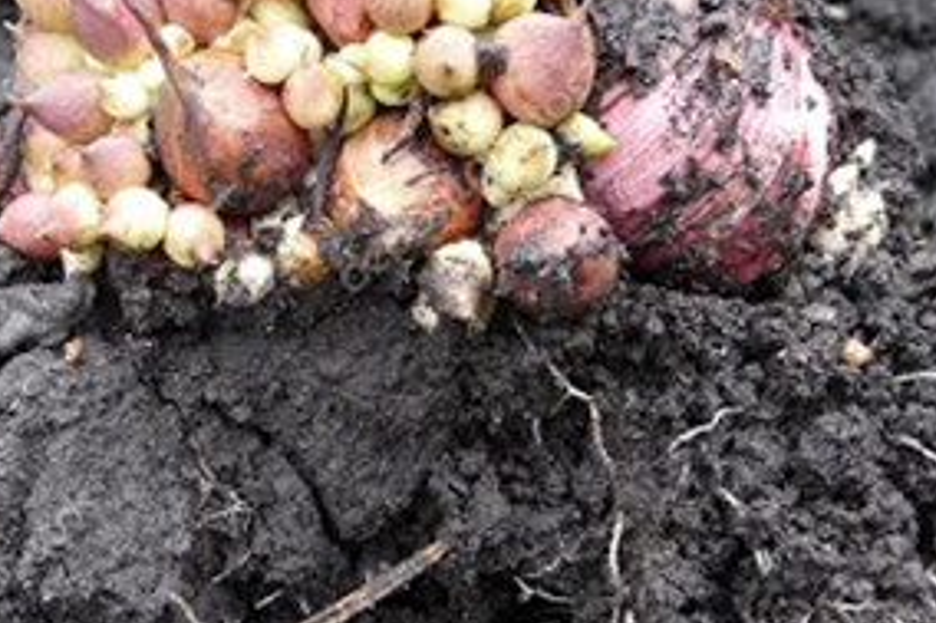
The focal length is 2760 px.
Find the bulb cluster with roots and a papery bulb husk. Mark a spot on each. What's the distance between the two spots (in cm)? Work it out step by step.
Bulb cluster with roots: pixel (390, 57), depth ≈ 39.0 cm
Papery bulb husk: pixel (716, 156), depth ≈ 40.6 cm
Gap across the image ≈ 5.0 cm
Depth gap = 40.6 - 39.0 = 1.6 cm
Total distance = sqrt(gap across the image^2 + depth gap^2) = sqrt(5.0^2 + 1.6^2) = 5.2 cm
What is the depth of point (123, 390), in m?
0.407
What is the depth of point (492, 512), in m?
0.406
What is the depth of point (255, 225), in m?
0.400
